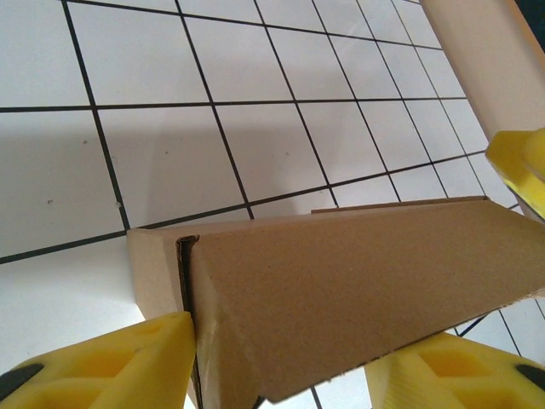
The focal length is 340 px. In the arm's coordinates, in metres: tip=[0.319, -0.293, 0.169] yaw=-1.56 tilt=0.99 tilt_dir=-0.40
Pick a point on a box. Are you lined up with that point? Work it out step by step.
Box: pixel (295, 300)
Where the gripper would land, going straight down: (275, 329)
Gap right in the image ≈ -0.007 m (as if seen from straight overhead; perspective puts the point's pixel right of the landing spot)
Gap up in the image ≈ 0.005 m
Image right, in the arm's axes = (cos(yaw), sin(yaw)) = (cos(-1.56), sin(-1.56)) = (0.011, -1.000)
Image up, in the arm's axes = (-sin(yaw), cos(yaw)) = (1.000, 0.011)
Move = gap right × image right + gap up × image up = -0.007 × (0.011, -1.000) + 0.005 × (1.000, 0.011) = (0.005, 0.007) m
Target = tip + move = (0.319, -0.293) + (0.005, 0.007) = (0.324, -0.286) m
Length of the move = √(0.005² + 0.007²) = 0.009 m
Lined up (within 0.02 m)? 0.009 < 0.02, so yes
